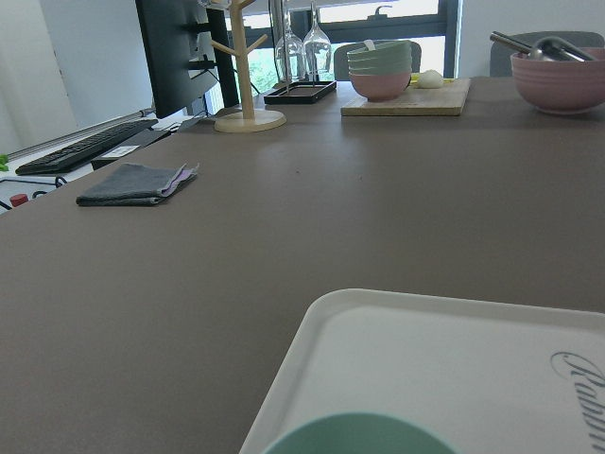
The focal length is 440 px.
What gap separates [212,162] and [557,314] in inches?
21.30

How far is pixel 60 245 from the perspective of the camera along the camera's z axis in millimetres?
476

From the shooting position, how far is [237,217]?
0.50m

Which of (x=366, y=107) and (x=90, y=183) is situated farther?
(x=366, y=107)

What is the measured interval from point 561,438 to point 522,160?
1.480 feet

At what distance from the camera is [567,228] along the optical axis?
0.42 m

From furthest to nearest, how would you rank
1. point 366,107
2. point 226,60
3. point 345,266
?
point 226,60, point 366,107, point 345,266

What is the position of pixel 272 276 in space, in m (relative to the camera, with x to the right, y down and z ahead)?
(-0.026, 0.041, 0.384)

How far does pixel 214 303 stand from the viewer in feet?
1.17

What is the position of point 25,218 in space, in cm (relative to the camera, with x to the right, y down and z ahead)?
(-34.8, -1.3, 55.0)

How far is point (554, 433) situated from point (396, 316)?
12.0 centimetres

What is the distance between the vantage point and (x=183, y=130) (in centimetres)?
90.3

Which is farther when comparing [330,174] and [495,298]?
[330,174]

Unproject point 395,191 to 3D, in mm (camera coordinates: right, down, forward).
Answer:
(112, -46, 532)

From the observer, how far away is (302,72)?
1.21 meters

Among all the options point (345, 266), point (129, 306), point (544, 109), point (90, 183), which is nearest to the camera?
point (129, 306)

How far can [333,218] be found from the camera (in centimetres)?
47.9

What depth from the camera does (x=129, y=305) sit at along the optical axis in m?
0.36

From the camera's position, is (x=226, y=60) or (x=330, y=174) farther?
(x=226, y=60)

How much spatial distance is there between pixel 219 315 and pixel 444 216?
258mm

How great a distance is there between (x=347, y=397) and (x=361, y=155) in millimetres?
466

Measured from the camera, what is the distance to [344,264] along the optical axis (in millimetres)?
394

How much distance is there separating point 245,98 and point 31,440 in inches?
29.42
